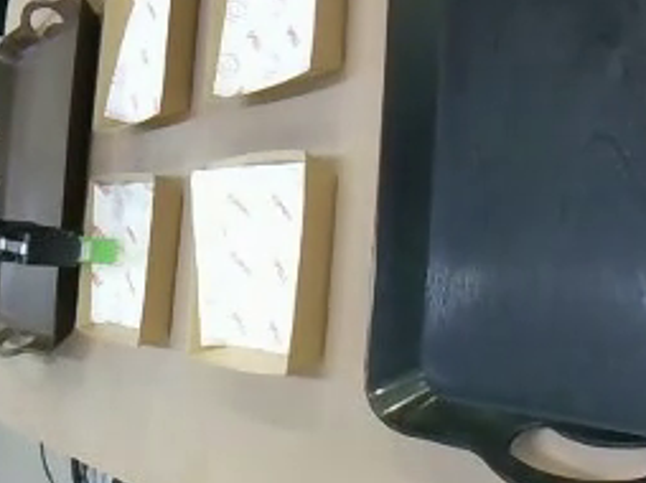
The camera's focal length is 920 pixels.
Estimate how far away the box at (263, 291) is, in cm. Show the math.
Actual size ≈ 15.0 cm
Endpoints: (263, 153), (263, 372)
Apparent size = 372 - 153 = 219 px
Depth = focal length · actual size / apparent size = 920 · 15.0 / 219 = 63.0 cm
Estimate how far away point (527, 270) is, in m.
0.45
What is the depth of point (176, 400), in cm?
76.0
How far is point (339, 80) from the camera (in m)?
0.58
